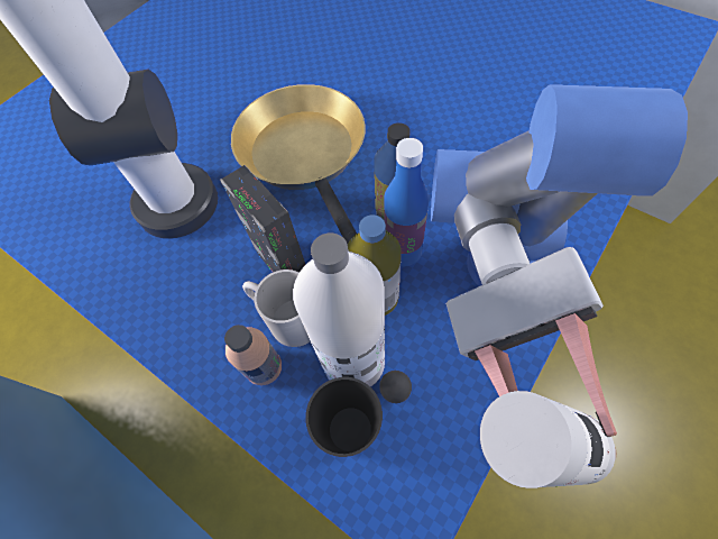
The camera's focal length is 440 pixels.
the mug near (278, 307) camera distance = 67.3 cm
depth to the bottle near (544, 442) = 28.5 cm
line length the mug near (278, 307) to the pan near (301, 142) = 33.6 cm
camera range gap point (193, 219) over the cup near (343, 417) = 13.4 cm
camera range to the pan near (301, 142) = 83.2 cm
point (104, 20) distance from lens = 177.8 cm
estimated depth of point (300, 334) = 61.0 cm
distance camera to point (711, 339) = 147.7 cm
